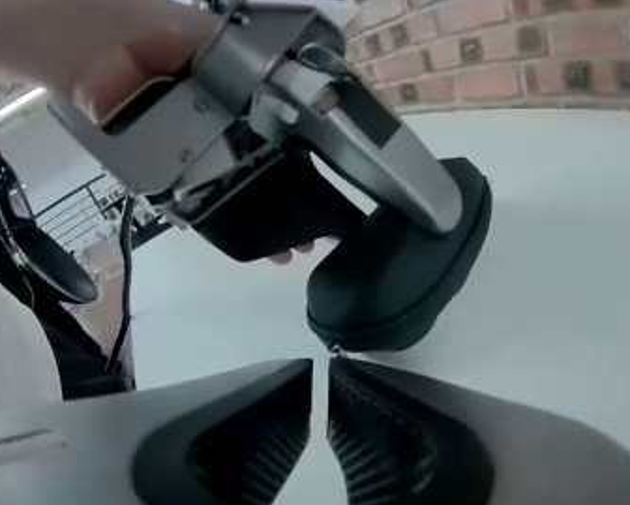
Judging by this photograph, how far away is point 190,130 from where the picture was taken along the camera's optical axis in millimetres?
113

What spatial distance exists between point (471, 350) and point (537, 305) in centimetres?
4.6

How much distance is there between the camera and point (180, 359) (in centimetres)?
19.7

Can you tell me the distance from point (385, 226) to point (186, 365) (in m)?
0.167

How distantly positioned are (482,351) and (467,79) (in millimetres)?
483

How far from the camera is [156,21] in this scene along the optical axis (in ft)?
0.328

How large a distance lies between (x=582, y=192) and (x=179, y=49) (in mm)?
295

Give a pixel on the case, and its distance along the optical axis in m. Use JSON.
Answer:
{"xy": [402, 278], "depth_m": 0.129}

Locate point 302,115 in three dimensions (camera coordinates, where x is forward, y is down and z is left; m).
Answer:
(0.119, -0.062, 0.006)

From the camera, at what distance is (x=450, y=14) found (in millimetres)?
346

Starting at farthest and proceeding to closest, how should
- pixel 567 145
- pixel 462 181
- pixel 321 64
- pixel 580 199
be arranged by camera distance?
1. pixel 567 145
2. pixel 580 199
3. pixel 462 181
4. pixel 321 64

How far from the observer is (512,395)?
0.104 metres

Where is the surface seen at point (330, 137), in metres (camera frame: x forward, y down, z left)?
(0.120, -0.051, -0.007)

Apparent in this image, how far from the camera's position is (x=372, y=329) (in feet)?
0.425

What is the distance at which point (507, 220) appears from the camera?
190 millimetres

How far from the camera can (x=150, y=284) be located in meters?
0.314

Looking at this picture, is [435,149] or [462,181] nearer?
[462,181]

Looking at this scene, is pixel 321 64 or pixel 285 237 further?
pixel 285 237
